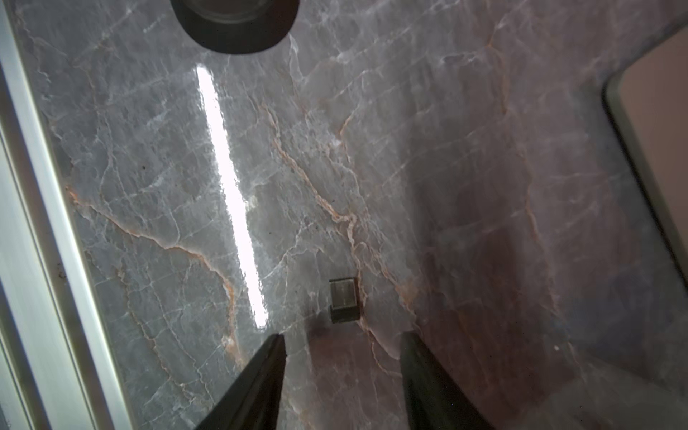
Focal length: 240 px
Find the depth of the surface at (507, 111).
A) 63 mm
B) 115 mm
B

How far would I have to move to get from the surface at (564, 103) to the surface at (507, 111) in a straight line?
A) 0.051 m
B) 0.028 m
B

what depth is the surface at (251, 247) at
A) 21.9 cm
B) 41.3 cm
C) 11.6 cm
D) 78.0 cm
C

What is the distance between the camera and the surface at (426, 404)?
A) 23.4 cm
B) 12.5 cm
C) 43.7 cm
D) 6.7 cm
D

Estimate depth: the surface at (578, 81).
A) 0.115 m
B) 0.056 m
A

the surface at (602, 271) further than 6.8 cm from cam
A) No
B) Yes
B

